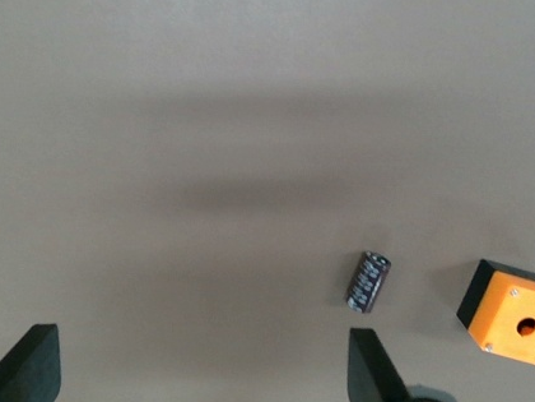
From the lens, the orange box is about 19.6 in away.
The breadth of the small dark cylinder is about 1.3 in.
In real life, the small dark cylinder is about 2.7 in long.
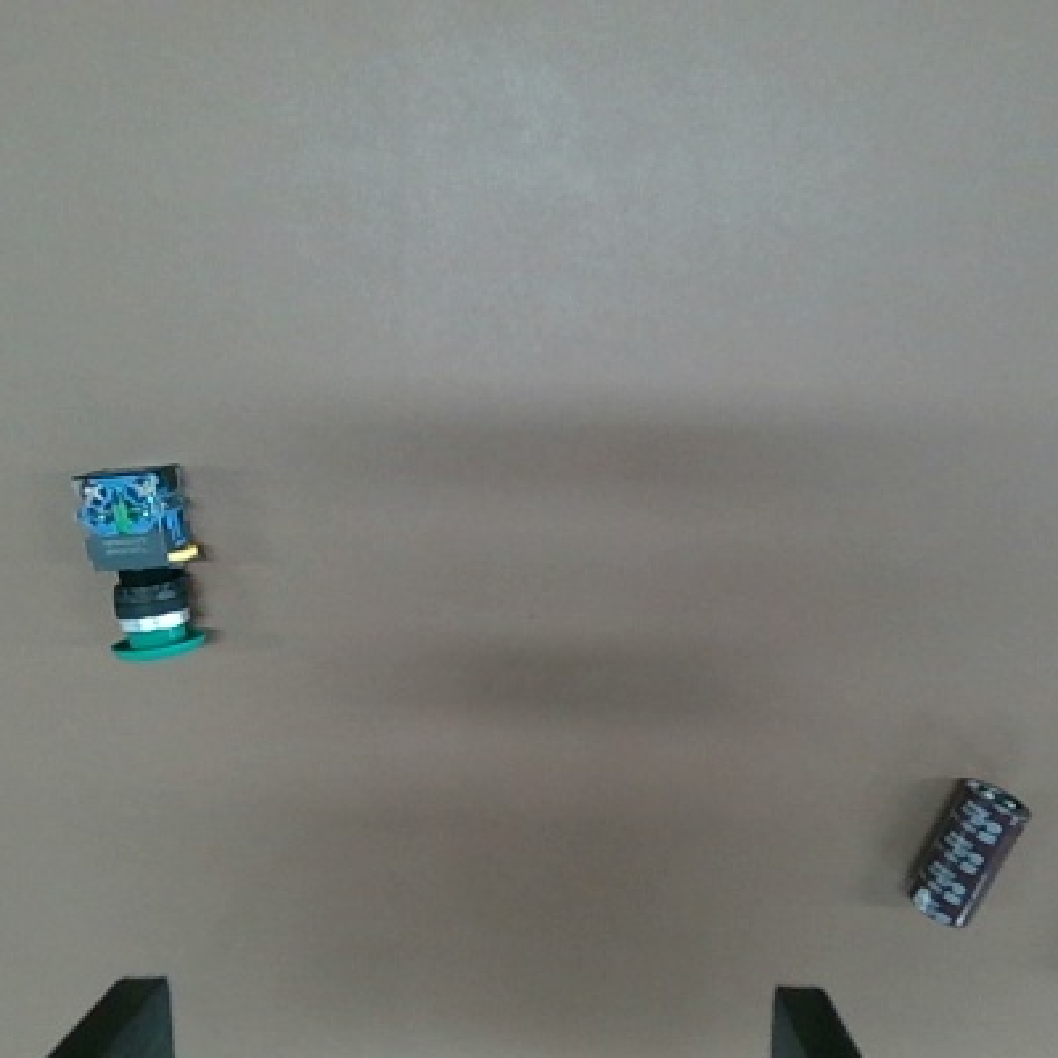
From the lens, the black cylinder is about 17.7 in away.
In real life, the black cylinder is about 2.6 in long.
